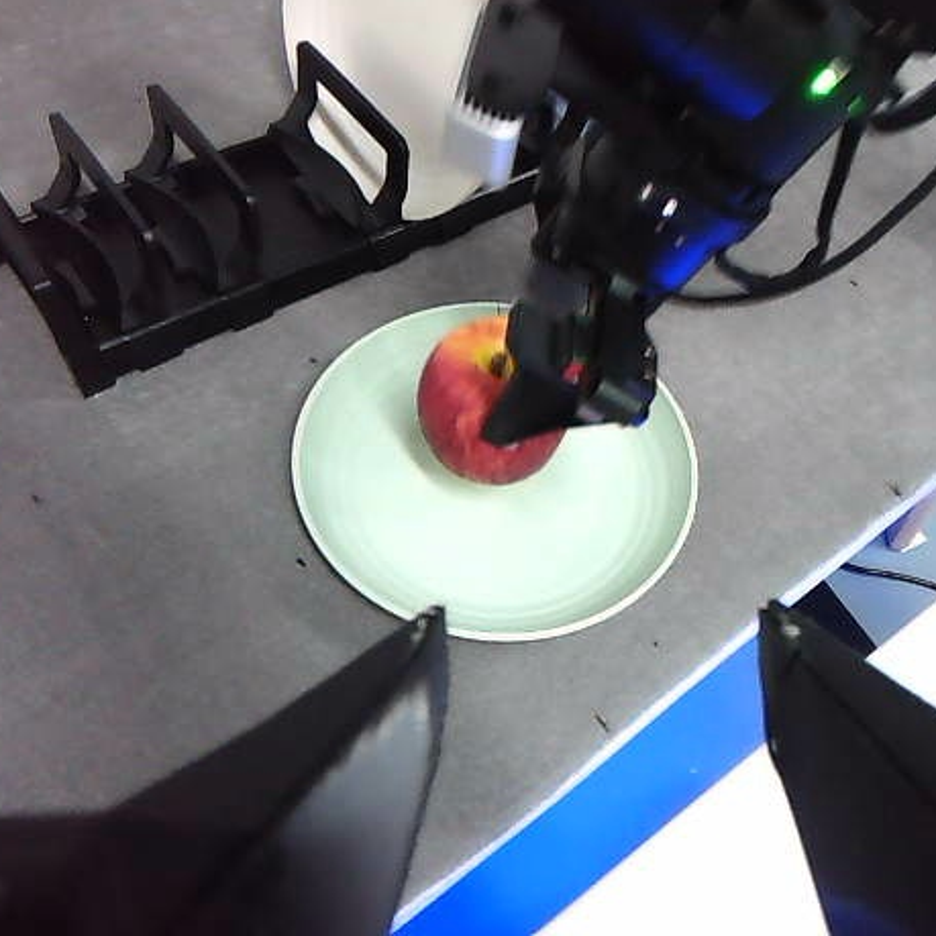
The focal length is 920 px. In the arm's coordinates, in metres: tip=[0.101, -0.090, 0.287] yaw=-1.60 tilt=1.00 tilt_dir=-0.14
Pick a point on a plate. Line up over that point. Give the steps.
Plate: at (559, 572)
Going straight down, the gripper lands: below the picture
Offset right in the picture ≈ 0.023 m
Offset up in the picture ≈ 0.159 m
Picture right, in the arm's axes = (cos(yaw), sin(yaw)) = (cos(-1.60), sin(-1.60)) = (-0.029, -1.000)
Picture up, in the arm's axes = (-sin(yaw), cos(yaw)) = (1.000, -0.029)
Move = offset right · picture right + offset up · picture up = 0.023 · (-0.029, -1.000) + 0.159 · (1.000, -0.029) = (0.158, -0.028) m
Target = tip + move = (0.101, -0.090) + (0.158, -0.028) = (0.259, -0.118) m
Distance to move = √(0.158² + (-0.028)²) = 0.160 m
Lined up before moving (within 0.02 m)? 0.160 ≥ 0.02, so no
